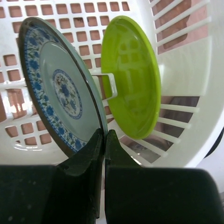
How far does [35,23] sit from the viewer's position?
0.500ft

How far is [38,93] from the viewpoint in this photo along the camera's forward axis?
22.0cm

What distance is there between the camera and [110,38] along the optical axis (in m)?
0.242

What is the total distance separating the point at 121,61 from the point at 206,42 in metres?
0.106

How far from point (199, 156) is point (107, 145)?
0.389 ft

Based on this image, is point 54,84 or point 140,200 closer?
point 140,200

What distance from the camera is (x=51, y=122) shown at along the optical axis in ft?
0.746

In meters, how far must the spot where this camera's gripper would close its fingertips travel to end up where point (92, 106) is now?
0.027

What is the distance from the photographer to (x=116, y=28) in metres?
0.217

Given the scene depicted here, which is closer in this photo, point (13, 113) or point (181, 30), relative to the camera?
point (13, 113)

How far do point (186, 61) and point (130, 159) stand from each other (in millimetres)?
208

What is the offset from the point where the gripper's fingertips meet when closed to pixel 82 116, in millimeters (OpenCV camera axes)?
(-24, -14, 32)

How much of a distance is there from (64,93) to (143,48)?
3.61 inches

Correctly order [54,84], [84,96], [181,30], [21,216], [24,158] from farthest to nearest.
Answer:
1. [24,158]
2. [181,30]
3. [54,84]
4. [84,96]
5. [21,216]

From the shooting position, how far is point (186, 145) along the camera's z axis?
196mm

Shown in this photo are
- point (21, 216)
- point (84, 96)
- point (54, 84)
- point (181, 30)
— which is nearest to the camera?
point (21, 216)

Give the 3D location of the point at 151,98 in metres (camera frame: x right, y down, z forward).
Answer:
(0.042, -0.014, 0.197)

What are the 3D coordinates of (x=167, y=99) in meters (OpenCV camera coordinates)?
(0.082, -0.019, 0.270)

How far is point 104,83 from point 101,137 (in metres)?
0.155

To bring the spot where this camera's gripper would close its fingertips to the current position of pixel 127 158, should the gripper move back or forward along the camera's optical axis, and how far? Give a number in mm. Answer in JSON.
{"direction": "back", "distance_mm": 62}

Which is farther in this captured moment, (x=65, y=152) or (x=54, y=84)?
(x=65, y=152)

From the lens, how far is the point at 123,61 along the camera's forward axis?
0.236 meters

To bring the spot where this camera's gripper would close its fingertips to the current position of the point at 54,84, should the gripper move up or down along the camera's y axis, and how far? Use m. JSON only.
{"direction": "up", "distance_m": 0.048}

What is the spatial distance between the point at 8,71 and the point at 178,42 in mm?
249

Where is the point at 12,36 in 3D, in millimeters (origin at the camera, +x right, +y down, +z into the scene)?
(-143, -108, 260)

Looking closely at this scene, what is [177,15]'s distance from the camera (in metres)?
0.259

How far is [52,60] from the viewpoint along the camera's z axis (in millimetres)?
180
